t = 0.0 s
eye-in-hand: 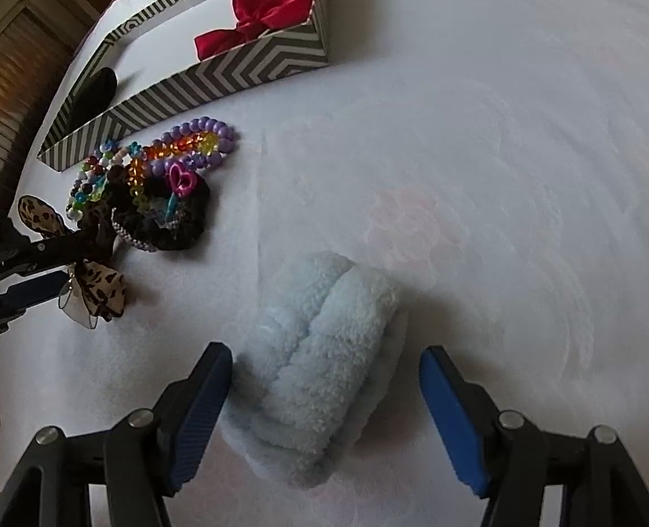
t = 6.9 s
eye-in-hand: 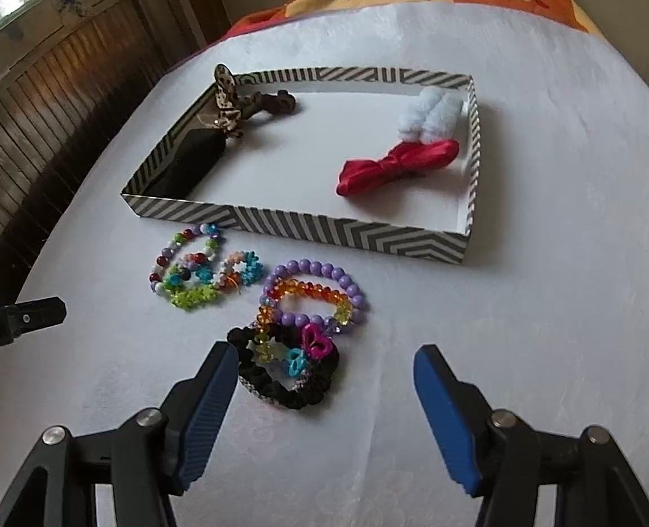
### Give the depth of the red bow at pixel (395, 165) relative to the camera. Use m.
0.27 m

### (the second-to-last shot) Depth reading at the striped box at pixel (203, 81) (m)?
0.20 m

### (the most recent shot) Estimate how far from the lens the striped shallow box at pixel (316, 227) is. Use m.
0.25 m

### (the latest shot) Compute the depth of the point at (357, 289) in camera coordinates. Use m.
0.24 m

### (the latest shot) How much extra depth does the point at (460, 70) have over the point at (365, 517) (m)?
0.19 m

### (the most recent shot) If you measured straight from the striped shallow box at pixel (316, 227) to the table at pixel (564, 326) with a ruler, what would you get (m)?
0.20 m

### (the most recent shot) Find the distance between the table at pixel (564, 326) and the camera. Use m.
0.20 m

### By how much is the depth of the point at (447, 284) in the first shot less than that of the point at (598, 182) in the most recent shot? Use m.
0.12 m

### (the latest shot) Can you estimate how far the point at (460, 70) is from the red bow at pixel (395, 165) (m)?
0.21 m

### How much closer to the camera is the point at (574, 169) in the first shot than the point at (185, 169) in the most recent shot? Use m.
0.19 m

